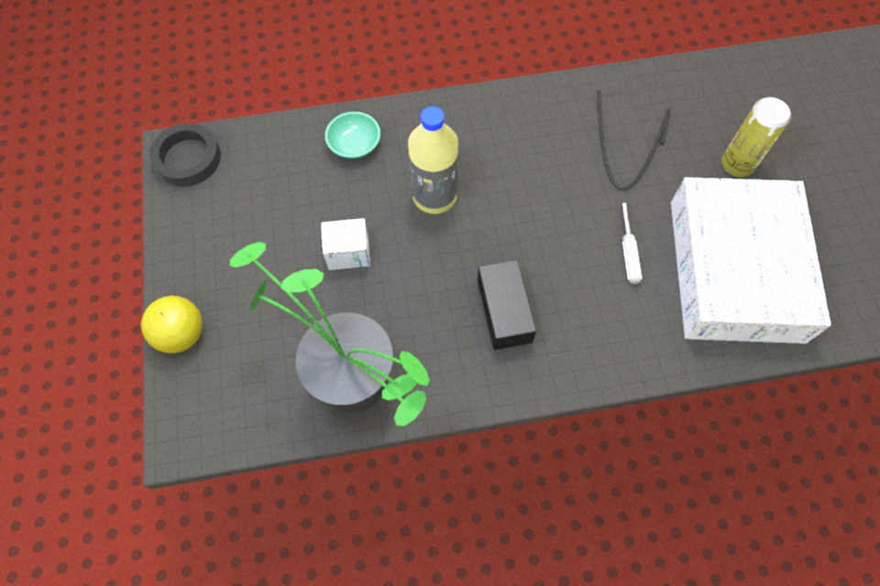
**Question:** Work out how far the spot at pixel (x=152, y=202) is from the block at (x=506, y=305).
**Answer:** About 22.8 inches apart.

**Question:** Check whether the distance from the camera to the box at (x=346, y=244) is below 70 inches.
**Answer:** yes

**Question:** Tell me the distance from the camera to the spot at pixel (x=709, y=312).
**Answer:** About 36.9 inches from the camera.

